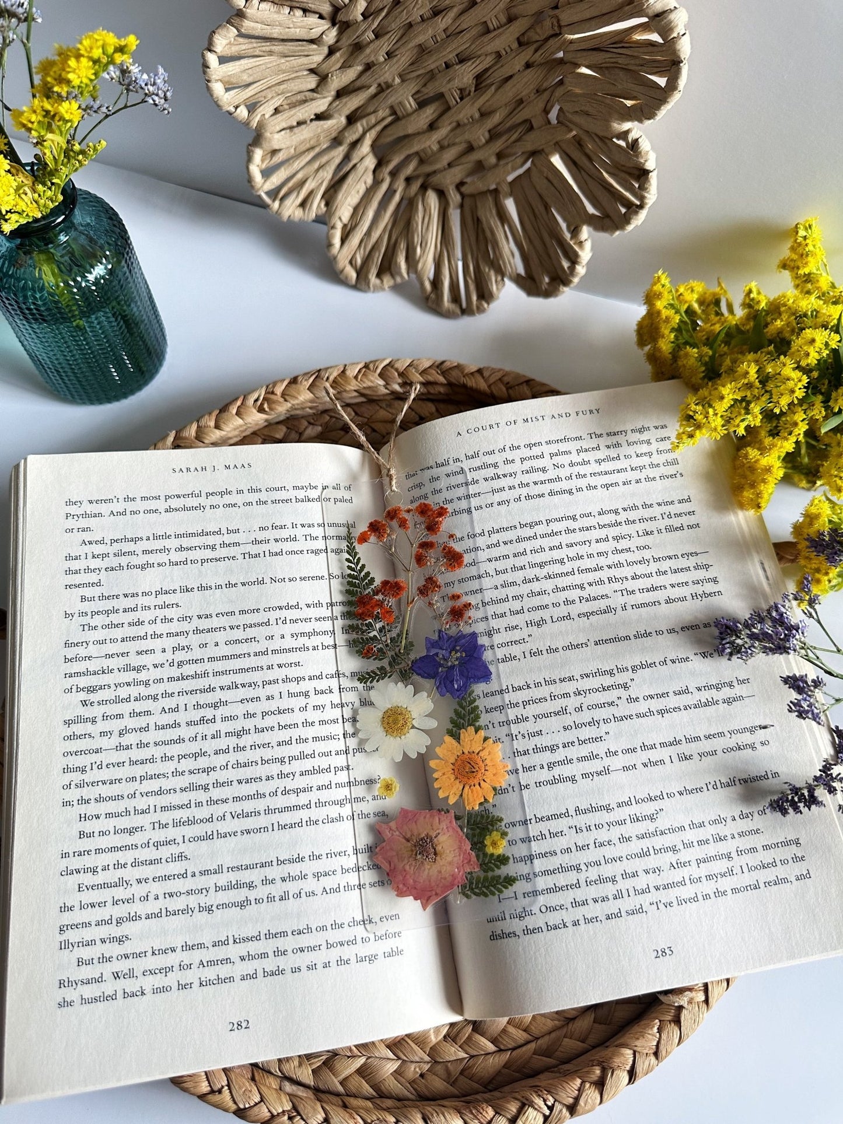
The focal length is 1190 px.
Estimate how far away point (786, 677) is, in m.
0.407
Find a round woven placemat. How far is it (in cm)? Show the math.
Position in the image: (462, 1050)
Opposite edges: (350, 364), (479, 1123)
Apparent size = √((479 - 350)² + (1123 - 364)²) = 770 px
Physical size ≈ 25.8 cm
Distance = focal length · physical size / apparent size = 1190 · 25.8 / 770 = 39.9 cm
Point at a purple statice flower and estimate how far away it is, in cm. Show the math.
Position in the image: (761, 633)
Opposite edges: (717, 643), (807, 623)
Apparent size = √((807 - 717)² + (643 - 623)²) = 92 px
Physical size ≈ 3.1 cm
Distance = focal length · physical size / apparent size = 1190 · 3.1 / 92 = 40.1 cm
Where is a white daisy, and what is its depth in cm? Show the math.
Position in the image: (396, 721)
Opposite edges: (394, 760), (398, 683)
Apparent size = √((398 - 394)² + (760 - 683)²) = 77 px
Physical size ≈ 2.6 cm
Distance = focal length · physical size / apparent size = 1190 · 2.6 / 77 = 40.2 cm
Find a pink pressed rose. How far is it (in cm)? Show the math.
Position in the image: (424, 854)
Opposite edges: (377, 824), (463, 881)
Apparent size = √((463 - 377)² + (881 - 824)²) = 103 px
Physical size ≈ 3.4 cm
Distance = focal length · physical size / apparent size = 1190 · 3.4 / 103 = 39.3 cm
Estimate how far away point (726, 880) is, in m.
0.387
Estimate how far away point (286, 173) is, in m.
0.456
